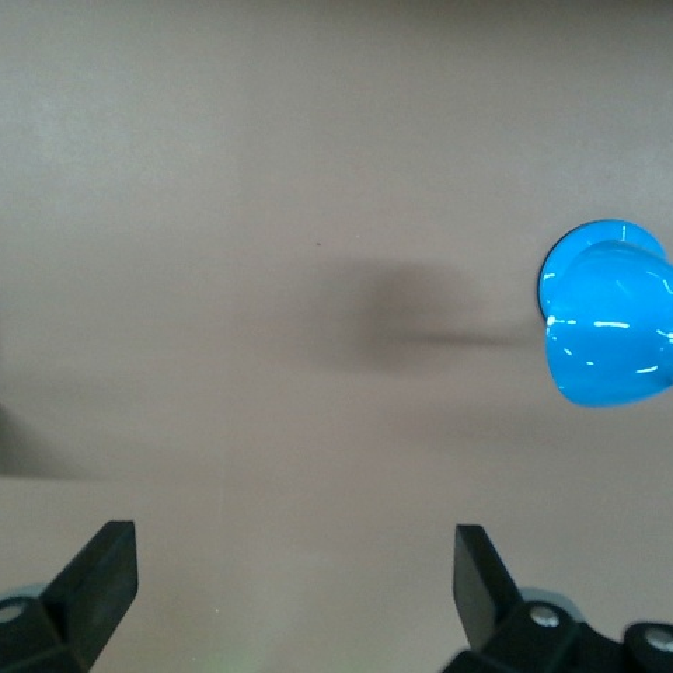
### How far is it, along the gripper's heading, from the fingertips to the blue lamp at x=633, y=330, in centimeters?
About 17.8 cm.

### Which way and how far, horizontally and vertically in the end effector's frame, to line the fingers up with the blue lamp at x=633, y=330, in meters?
You'd move 0.198 m to the right and 0.045 m up.

